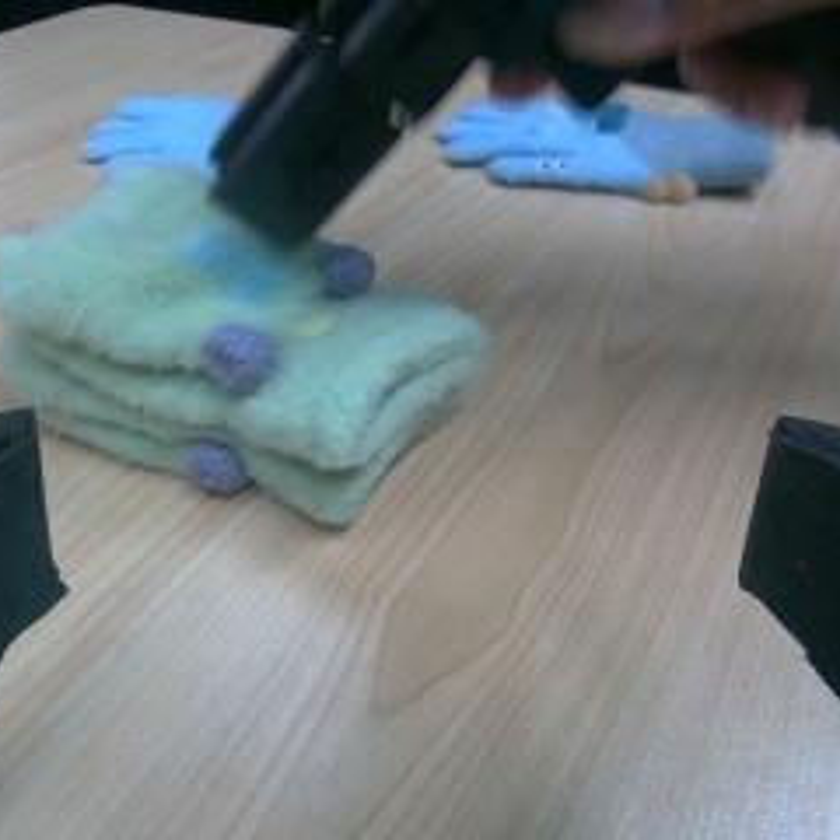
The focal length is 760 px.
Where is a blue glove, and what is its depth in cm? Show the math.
Location: (544, 145)
Edges: (439, 133), (773, 167)
Apparent size = √((773 − 439)² + (167 − 133)²) = 336 px
Actual size ≈ 13.6 cm
Distance = focal length × actual size / apparent size = 760 × 13.6 / 336 = 30.8 cm
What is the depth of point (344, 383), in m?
0.166
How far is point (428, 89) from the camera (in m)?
0.142
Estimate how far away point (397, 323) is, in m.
0.185
